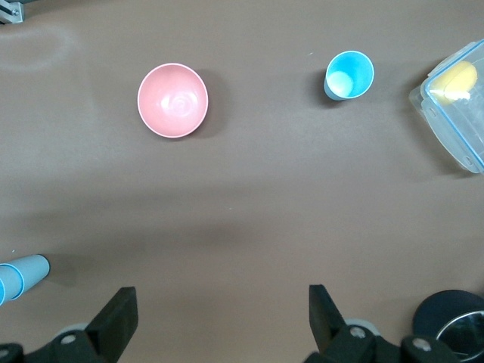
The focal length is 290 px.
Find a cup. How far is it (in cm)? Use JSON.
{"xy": [350, 72], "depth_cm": 54.3}
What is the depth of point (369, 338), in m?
0.100
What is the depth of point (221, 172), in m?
0.598
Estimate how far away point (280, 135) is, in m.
0.579
